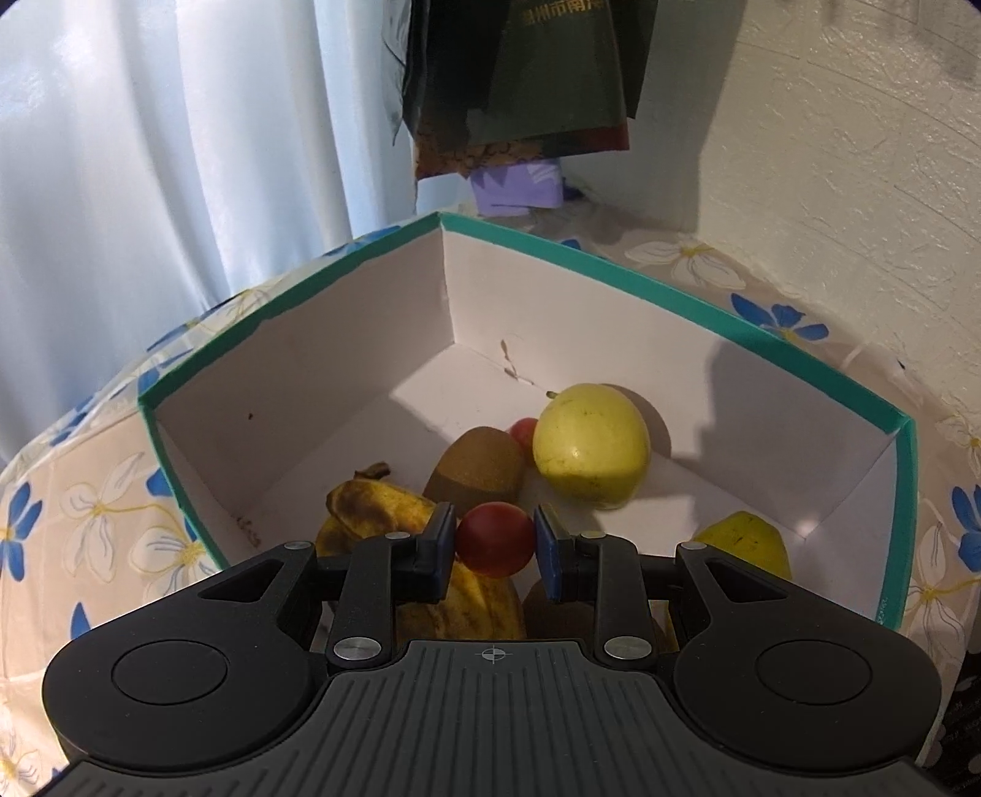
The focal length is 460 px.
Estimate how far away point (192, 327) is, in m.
0.38
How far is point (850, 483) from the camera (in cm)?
17.5
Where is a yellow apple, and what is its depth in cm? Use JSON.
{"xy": [590, 445], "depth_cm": 21.2}
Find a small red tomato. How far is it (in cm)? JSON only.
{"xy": [495, 538], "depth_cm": 14.0}
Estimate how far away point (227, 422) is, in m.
0.22
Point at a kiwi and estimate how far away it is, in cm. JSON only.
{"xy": [476, 469], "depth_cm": 22.4}
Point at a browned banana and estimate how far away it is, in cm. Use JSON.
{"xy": [393, 515], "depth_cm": 18.0}
